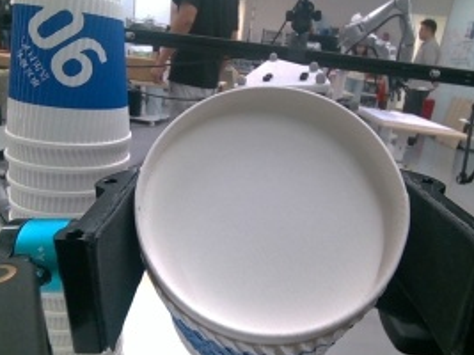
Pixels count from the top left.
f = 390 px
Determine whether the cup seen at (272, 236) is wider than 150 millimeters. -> no
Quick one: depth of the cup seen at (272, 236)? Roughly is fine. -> 9 centimeters
